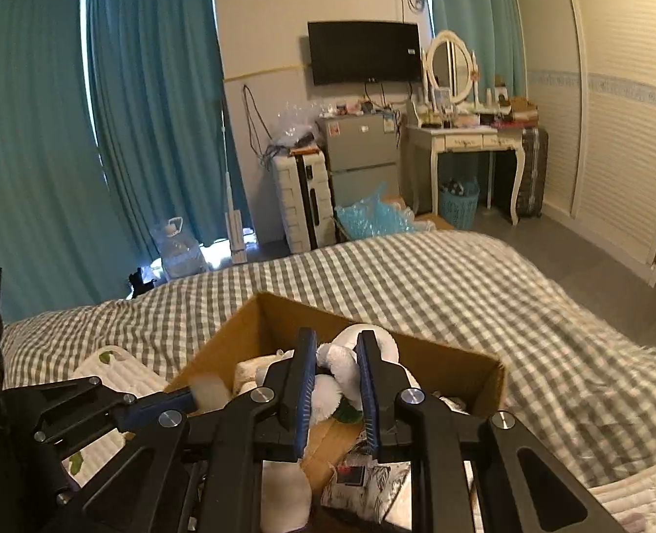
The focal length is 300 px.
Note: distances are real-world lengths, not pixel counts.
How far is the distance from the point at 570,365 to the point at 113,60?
2.466 meters

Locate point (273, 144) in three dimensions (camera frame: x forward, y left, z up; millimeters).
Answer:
(1691, 330, 726)

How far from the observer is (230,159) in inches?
71.44

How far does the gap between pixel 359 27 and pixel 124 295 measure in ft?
7.280

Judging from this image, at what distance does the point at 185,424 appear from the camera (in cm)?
6.5

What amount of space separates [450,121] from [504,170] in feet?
2.071

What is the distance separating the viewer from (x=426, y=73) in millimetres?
1625

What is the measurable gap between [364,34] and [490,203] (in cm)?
155.9

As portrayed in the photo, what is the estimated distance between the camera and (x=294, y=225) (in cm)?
167.4

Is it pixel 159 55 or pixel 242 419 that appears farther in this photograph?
pixel 159 55

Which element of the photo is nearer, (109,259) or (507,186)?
(109,259)

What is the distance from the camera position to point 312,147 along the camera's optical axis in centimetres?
150.9

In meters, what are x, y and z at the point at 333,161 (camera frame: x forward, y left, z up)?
(1.545, -0.029, 0.558)

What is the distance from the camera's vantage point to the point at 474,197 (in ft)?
5.776

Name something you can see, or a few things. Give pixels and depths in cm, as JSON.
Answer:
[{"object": "plush toy", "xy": [337, 366], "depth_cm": 11.5}]

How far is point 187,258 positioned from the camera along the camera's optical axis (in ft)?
4.775

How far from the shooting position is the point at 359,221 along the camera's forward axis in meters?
1.409

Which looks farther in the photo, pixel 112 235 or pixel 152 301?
pixel 112 235
